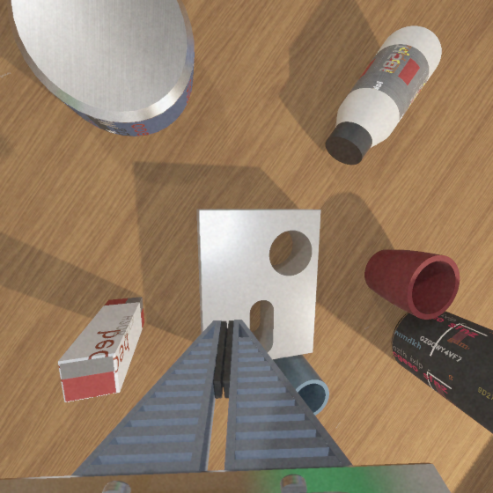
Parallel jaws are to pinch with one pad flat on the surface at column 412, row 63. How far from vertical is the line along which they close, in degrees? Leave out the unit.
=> 11
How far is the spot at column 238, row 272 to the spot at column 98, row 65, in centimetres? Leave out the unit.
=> 14
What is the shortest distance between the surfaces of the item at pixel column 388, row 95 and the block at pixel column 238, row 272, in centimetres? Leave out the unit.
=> 5
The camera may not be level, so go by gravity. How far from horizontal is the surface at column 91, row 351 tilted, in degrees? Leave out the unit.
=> 90
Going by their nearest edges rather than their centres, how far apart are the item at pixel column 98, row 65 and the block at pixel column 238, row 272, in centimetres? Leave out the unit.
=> 6
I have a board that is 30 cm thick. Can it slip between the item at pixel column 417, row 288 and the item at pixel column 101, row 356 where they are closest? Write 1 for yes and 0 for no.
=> 0
